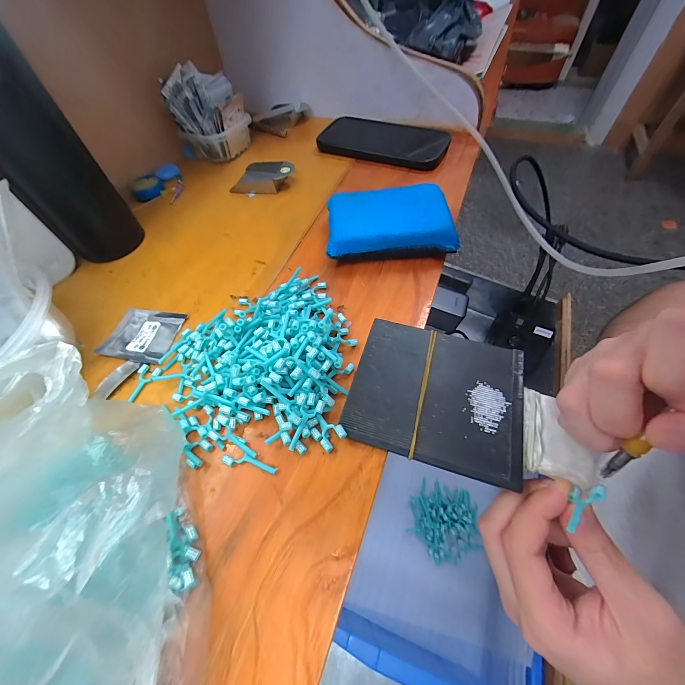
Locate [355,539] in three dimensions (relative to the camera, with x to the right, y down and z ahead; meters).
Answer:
(0.007, 0.105, 0.161)

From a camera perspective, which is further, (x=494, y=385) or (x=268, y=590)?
(x=494, y=385)

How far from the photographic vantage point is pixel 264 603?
5.82 inches

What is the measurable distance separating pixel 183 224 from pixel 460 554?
0.500 metres

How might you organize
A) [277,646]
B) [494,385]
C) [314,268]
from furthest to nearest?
1. [314,268]
2. [494,385]
3. [277,646]

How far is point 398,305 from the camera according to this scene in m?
0.246

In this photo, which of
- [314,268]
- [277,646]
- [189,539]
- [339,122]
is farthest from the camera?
[339,122]

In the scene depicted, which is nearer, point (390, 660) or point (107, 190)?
point (390, 660)

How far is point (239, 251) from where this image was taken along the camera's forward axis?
0.989 feet

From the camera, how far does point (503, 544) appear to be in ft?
0.567

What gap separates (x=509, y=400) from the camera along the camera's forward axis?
19.3 centimetres

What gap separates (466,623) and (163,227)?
1.792ft

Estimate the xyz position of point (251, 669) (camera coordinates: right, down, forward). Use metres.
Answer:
(-0.041, 0.149, 0.137)

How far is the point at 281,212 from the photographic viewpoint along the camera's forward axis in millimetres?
329

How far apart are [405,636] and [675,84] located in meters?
2.546

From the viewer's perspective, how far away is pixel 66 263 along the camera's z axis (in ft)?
0.942

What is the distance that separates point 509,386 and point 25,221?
40.2 centimetres

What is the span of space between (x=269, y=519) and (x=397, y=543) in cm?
26.4

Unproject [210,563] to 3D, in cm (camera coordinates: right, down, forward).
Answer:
(-7.0, 11.6, 15.9)

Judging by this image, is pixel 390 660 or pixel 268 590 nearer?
pixel 268 590

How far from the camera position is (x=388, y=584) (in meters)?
0.343

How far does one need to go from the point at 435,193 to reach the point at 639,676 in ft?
1.070

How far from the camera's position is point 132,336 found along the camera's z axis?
0.811 feet
